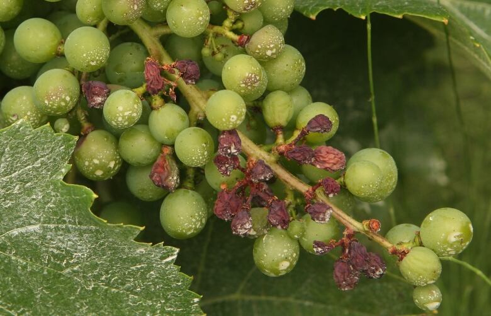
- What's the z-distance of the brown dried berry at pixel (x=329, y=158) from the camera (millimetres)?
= 254
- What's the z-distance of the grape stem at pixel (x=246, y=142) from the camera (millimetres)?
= 260
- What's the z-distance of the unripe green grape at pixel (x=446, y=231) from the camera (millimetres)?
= 247
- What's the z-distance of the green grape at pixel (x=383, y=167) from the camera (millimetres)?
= 260
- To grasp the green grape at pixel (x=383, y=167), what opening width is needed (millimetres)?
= 13
